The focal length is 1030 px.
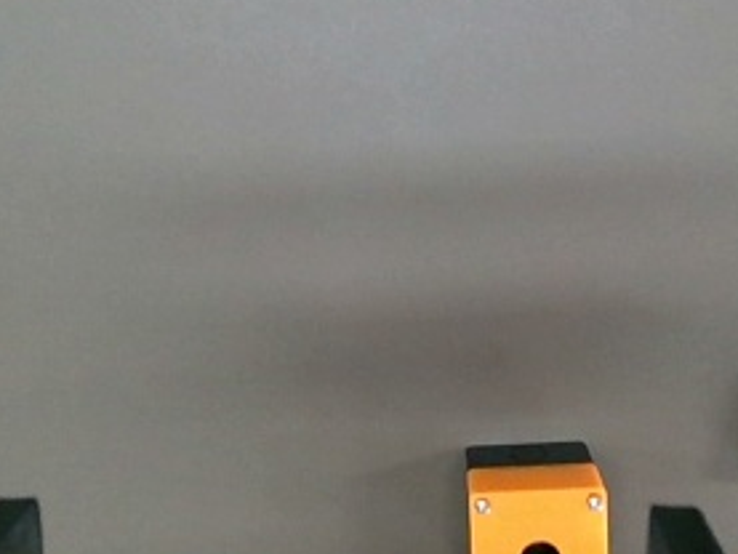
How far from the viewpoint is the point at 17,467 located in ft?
2.064

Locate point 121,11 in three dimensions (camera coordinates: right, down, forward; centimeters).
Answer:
(-13.7, -14.6, 56.3)

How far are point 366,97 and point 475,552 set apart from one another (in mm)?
252

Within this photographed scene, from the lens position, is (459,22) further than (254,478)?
No

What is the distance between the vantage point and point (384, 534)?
62.8 centimetres

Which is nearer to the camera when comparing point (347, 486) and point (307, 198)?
point (307, 198)

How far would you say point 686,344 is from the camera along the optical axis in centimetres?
59.2

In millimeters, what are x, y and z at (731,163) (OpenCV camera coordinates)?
(203, -63, 566)

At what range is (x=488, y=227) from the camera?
581 millimetres

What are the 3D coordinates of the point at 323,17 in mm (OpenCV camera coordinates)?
(-25, -143, 558)

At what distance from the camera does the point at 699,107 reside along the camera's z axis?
55.9 centimetres

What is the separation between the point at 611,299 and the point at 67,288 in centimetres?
31.0

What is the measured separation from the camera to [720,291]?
583 mm

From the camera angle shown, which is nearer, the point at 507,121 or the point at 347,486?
the point at 507,121

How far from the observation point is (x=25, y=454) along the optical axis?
24.68 inches

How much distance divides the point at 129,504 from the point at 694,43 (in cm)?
42.0

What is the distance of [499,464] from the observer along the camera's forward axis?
595 mm

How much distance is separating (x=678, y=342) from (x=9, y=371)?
0.386 metres

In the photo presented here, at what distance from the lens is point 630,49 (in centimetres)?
55.4

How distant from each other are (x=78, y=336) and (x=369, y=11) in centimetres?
25.0

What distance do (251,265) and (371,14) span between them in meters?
0.157
